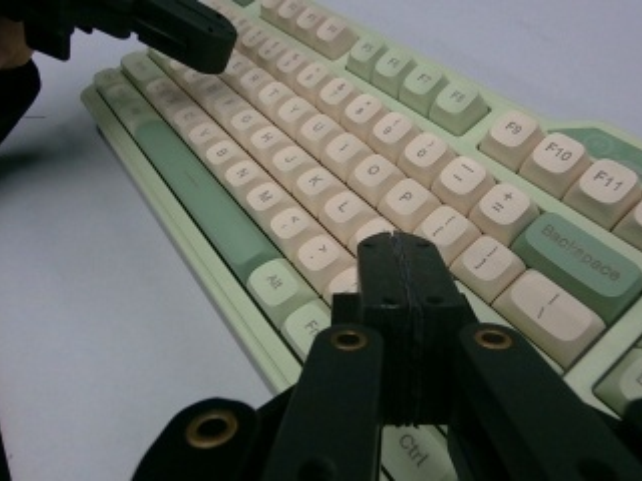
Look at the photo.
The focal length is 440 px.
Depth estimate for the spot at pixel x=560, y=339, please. approx. 12 cm
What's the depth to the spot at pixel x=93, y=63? approx. 34 cm
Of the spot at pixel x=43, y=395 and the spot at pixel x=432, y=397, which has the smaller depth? the spot at pixel x=432, y=397
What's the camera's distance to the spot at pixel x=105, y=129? approx. 25 cm
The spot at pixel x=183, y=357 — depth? approx. 18 cm
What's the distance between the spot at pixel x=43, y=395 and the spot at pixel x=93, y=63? approx. 26 cm
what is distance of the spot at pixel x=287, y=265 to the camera approx. 16 cm
